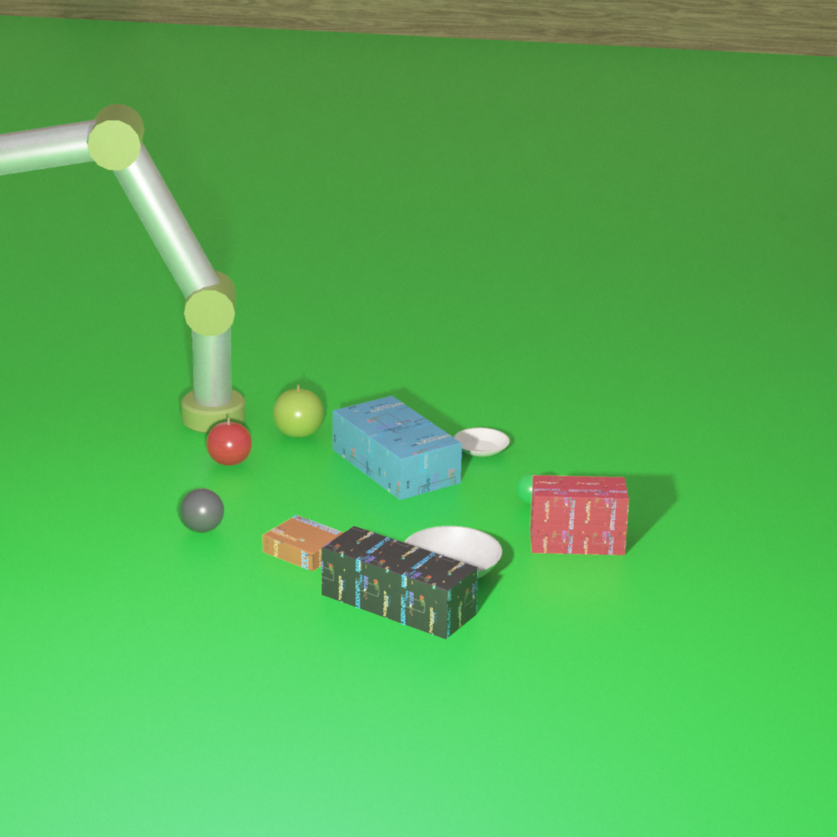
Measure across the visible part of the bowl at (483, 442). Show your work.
Real size ≈ 6.7 cm
Opposite edges: (460, 442), (508, 442)
Apparent size = 508 - 460 = 48 px
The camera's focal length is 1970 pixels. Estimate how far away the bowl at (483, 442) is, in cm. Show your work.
Depth = focal length × real size / apparent size = 1970 × 6.7 / 48 = 275.0 cm
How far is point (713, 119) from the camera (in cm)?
423.8
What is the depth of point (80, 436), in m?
2.776
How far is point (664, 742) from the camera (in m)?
2.127
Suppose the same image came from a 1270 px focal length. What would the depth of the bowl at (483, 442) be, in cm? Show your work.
Depth = focal length × real size / apparent size = 1270 × 6.7 / 48 = 177.3 cm
